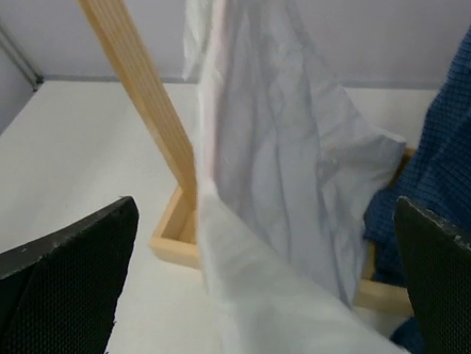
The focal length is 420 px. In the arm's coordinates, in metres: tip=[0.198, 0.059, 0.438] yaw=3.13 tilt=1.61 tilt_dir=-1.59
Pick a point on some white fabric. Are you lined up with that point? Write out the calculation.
White fabric: at (260, 266)
Going straight down, the gripper lands at: (294, 302)
Gap right in the image ~ -0.014 m
Gap up in the image ~ 0.012 m
Image right, in the arm's axes = (cos(yaw), sin(yaw)) = (cos(3.13), sin(3.13)) = (-1.000, 0.012)
Image up, in the arm's axes = (-sin(yaw), cos(yaw)) = (-0.012, -1.000)
Move = gap right * image right + gap up * image up = -0.014 * (-1.000, 0.012) + 0.012 * (-0.012, -1.000) = (0.014, -0.012) m
Goal = tip + move = (0.198, 0.059) + (0.014, -0.012) = (0.212, 0.047) m
Length of the move = sqrt(0.014**2 + (-0.012)**2) = 0.018 m
Lined up (within 0.02 m)? 0.018 < 0.02, so yes
